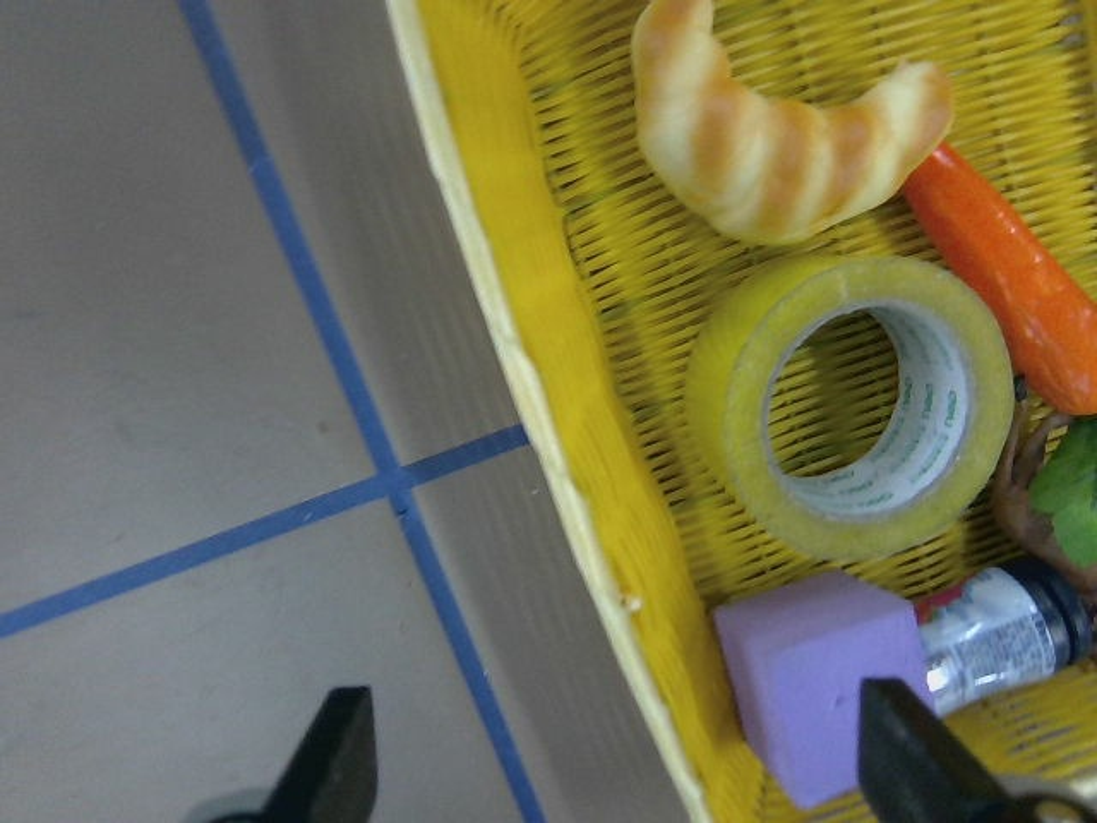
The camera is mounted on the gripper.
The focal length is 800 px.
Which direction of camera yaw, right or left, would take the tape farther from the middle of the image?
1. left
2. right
1. left
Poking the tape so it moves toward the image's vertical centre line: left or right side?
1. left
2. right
2. right
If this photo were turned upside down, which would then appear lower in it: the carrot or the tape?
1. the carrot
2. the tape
1. the carrot
